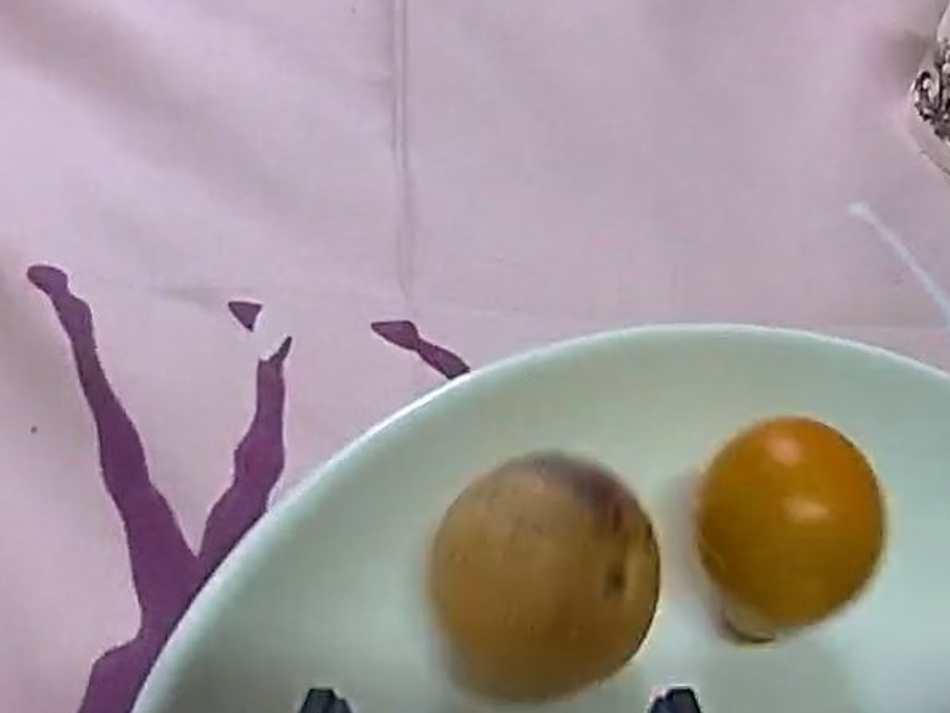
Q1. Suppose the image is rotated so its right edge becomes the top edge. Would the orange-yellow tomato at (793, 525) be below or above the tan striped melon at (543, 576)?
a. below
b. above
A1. b

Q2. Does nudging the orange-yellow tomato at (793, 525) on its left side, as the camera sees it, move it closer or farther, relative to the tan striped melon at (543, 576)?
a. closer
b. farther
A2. b

